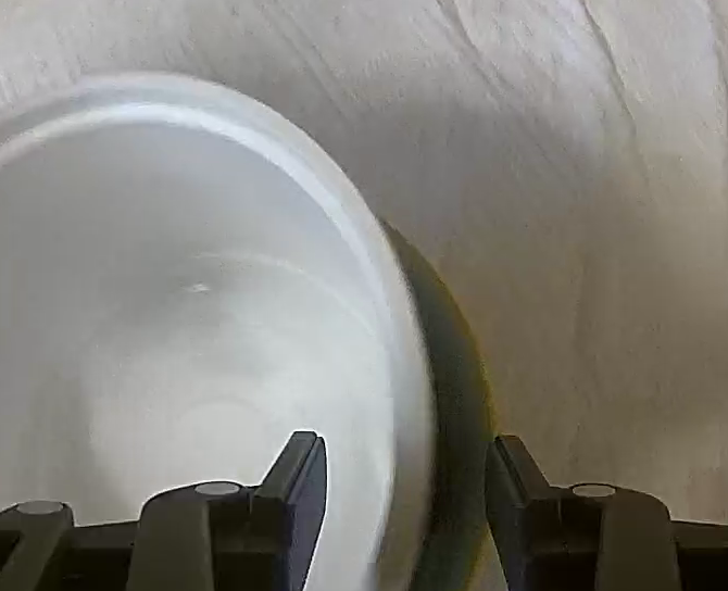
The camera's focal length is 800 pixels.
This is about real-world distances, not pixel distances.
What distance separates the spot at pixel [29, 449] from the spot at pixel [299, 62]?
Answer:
0.187 metres
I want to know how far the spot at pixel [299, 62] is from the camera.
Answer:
0.306 metres
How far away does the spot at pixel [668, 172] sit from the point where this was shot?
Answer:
0.253 metres
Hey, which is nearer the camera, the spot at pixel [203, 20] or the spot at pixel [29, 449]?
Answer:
the spot at pixel [29, 449]
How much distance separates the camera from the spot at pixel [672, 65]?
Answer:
0.266 metres
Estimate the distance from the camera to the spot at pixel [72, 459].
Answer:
0.188 metres
